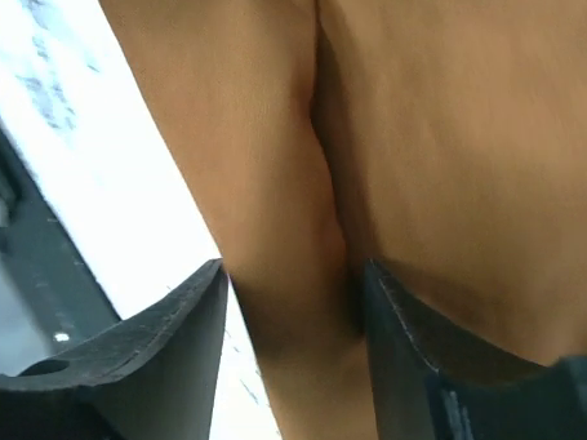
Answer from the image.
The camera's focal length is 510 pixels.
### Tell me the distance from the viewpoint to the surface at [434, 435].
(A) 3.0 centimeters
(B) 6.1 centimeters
(B)

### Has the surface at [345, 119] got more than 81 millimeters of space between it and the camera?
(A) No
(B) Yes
(B)

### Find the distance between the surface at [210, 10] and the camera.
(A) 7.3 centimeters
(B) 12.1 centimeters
(B)

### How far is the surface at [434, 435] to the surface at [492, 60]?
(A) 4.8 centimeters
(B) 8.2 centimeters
(B)

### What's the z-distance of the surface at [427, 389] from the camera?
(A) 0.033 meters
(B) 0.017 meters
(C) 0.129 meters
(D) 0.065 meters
(D)

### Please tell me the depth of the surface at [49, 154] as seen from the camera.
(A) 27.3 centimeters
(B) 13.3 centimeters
(A)

